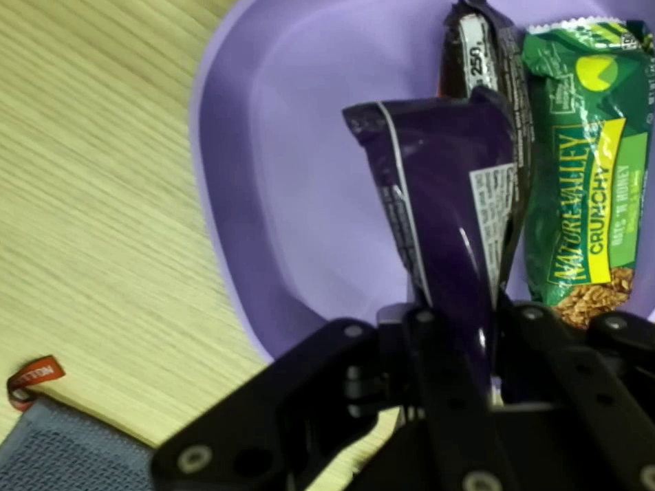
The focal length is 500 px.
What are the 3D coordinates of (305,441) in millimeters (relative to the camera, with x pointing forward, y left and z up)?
(105, 4, -41)

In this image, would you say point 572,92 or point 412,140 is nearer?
point 412,140

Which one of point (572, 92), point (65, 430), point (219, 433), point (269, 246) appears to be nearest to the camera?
point (219, 433)

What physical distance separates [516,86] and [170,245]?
0.511 feet

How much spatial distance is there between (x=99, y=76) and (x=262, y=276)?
0.100 m

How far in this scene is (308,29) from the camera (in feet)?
0.614

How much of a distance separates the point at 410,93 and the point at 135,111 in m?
0.108

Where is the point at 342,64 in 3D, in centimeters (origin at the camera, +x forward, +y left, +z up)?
(19.2, -0.6, 6.9)

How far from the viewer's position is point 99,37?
190mm

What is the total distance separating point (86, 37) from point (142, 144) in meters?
0.042

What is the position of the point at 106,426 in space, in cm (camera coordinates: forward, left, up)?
(27.2, 11.5, -9.5)

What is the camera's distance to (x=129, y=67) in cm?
19.4

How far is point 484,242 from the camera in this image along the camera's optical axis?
12.9 cm

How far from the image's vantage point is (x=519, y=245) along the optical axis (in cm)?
22.1

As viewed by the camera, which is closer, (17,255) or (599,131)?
(599,131)

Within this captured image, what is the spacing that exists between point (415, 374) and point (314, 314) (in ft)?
0.472

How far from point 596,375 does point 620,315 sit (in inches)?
1.53

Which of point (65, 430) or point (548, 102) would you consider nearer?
point (548, 102)

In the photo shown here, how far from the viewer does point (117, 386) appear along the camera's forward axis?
262mm

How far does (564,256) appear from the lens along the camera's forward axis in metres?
0.194

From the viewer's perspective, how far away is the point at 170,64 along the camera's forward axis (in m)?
0.193

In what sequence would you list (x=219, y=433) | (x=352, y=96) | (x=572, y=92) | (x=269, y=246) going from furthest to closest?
(x=269, y=246)
(x=352, y=96)
(x=572, y=92)
(x=219, y=433)

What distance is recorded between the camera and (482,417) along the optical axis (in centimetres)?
8.2
